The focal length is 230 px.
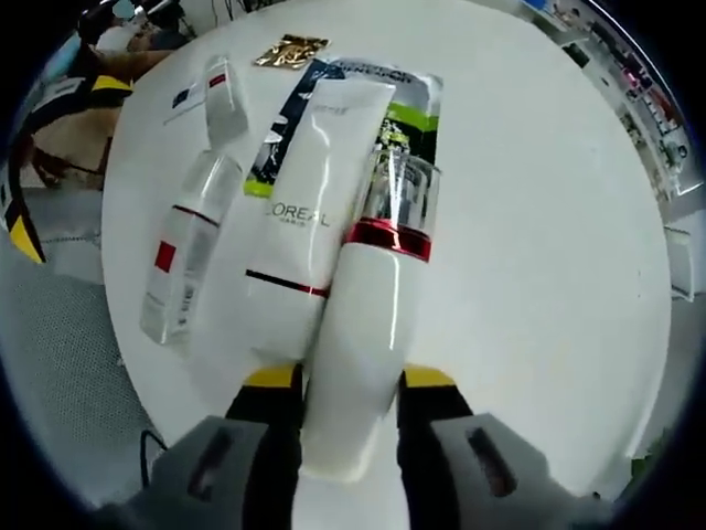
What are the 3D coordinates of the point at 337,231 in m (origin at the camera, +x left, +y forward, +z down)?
(0.006, 0.105, -0.015)

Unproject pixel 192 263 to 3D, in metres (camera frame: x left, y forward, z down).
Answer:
(0.091, 0.111, 0.000)

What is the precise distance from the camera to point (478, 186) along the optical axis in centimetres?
13.7

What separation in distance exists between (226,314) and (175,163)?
0.135 metres

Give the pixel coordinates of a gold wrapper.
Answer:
(289,50)

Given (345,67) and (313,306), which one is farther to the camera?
(345,67)

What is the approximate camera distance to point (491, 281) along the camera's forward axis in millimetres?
129

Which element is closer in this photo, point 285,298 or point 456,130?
point 285,298

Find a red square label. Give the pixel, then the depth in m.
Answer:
(166,256), 0.100 m

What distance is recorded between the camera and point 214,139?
139mm

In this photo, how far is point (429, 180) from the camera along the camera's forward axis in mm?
99

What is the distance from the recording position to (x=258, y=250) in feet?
0.338

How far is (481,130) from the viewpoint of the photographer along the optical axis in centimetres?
14.5

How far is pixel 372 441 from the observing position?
3.26 inches

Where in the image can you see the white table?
(551,242)

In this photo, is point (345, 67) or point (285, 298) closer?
point (285, 298)

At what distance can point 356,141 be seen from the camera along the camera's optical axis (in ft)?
0.380

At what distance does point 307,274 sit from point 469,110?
0.613ft

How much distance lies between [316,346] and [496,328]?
11.3 cm

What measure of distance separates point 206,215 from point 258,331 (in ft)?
0.238
